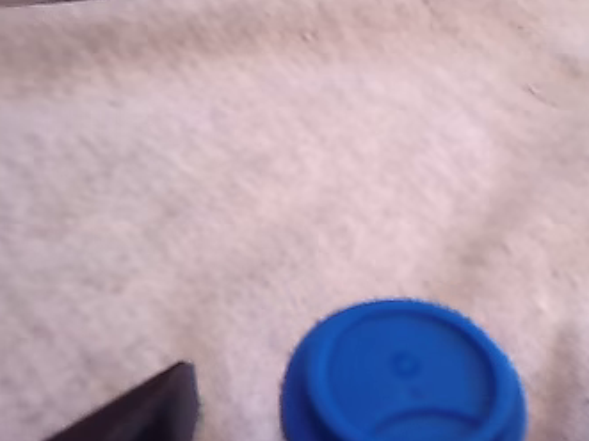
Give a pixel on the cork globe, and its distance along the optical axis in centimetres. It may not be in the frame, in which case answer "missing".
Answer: missing
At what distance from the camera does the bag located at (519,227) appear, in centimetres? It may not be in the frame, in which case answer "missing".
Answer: missing
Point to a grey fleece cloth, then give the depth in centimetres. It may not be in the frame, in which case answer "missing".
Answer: (394,125), 22.8 centimeters
